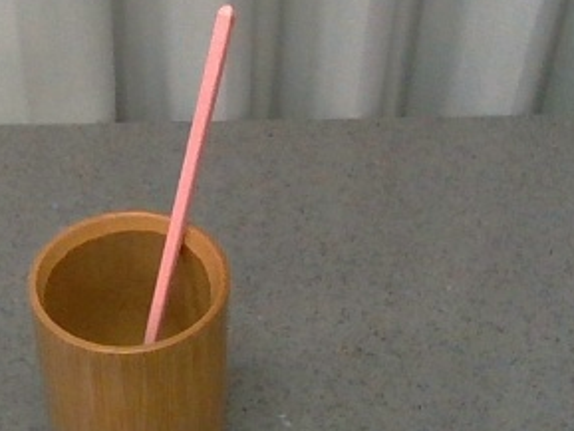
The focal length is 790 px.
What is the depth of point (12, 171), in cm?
59.6
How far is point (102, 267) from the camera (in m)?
0.353
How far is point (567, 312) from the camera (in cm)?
47.0
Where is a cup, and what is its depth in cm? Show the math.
Position in the image: (132, 406)
Endpoints: (44, 380), (225, 380)
Size in the image = 225 - 44 = 181 px
Physical size ~ 7.2 cm
Depth = focal length * physical size / size in the image = 790 * 7.2 / 181 = 31.4 cm
